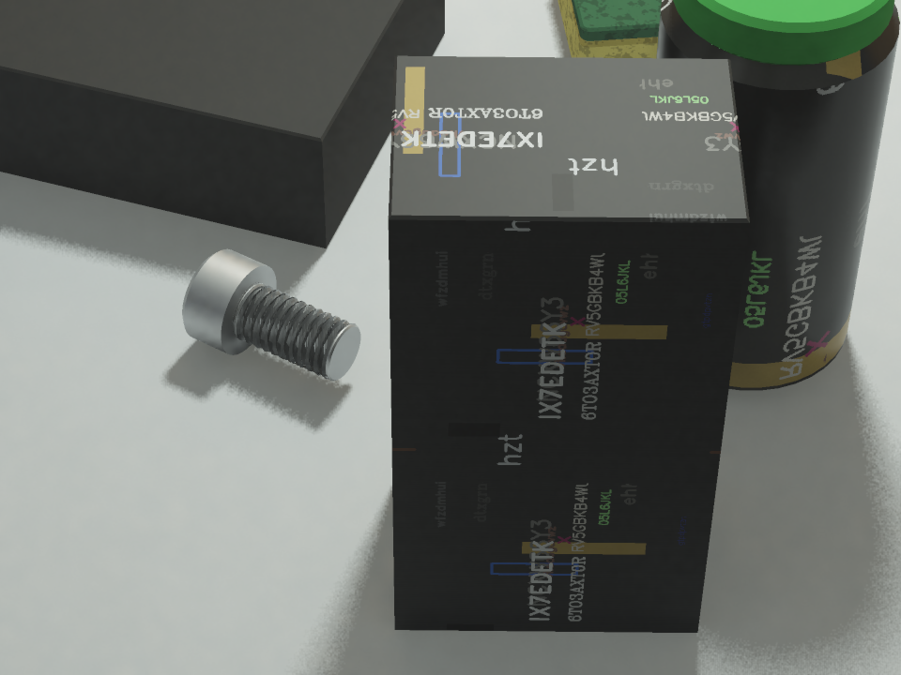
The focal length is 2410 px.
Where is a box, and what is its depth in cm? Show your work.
Location: (559, 337)
Edge pixels: (390, 342), (733, 346)
Apparent size = sqrt((733 - 390)^2 + (346 - 342)^2) = 343 px
Physical size ≈ 8.8 cm
Depth = focal length * physical size / apparent size = 2410 * 8.8 / 343 = 61.8 cm
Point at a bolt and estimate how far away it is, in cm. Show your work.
Location: (264, 317)
Edge pixels: (190, 283), (355, 358)
Apparent size = sqrt((355 - 190)^2 + (358 - 283)^2) = 181 px
Physical size ≈ 5.7 cm
Depth = focal length * physical size / apparent size = 2410 * 5.7 / 181 = 75.9 cm
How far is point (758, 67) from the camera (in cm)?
67.7
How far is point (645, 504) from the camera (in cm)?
66.1
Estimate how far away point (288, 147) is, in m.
0.789
